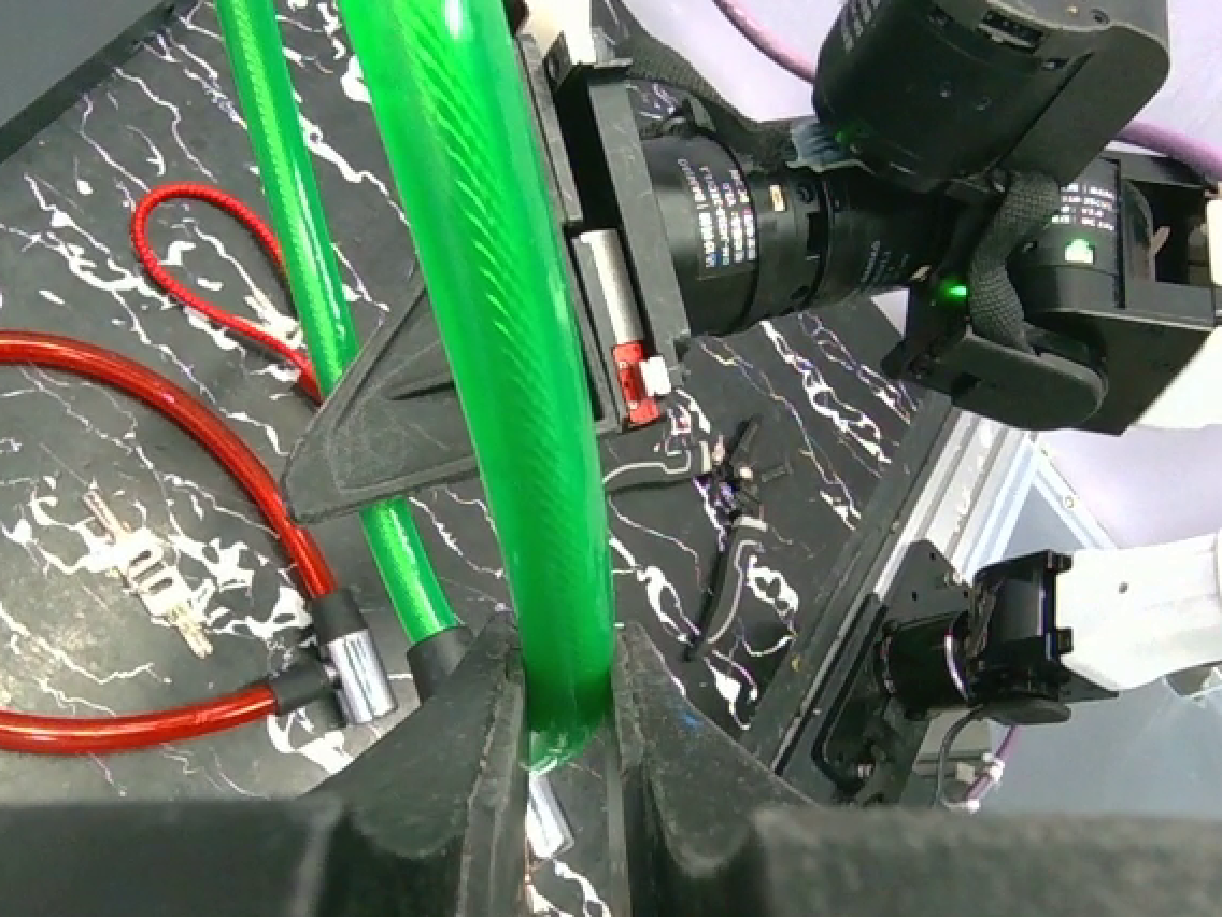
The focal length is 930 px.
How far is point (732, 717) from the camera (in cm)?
54.8
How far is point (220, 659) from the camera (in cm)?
40.6
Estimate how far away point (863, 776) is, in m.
0.58
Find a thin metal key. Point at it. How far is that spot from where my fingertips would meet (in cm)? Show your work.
Where the fingertips would meet: at (568, 636), depth: about 14.9 cm
Thin metal key: at (140, 560), depth: about 39.8 cm
Forward = object depth - fingertip depth = 39.8 - 14.9 = 24.9 cm
Right of the fingertips: about -18.8 cm
Down from the fingertips: about -0.3 cm
Straight-line distance = sqrt(forward^2 + right^2 + down^2) = sqrt(24.9^2 + (-18.8)^2 + (-0.3)^2) = 31.2 cm
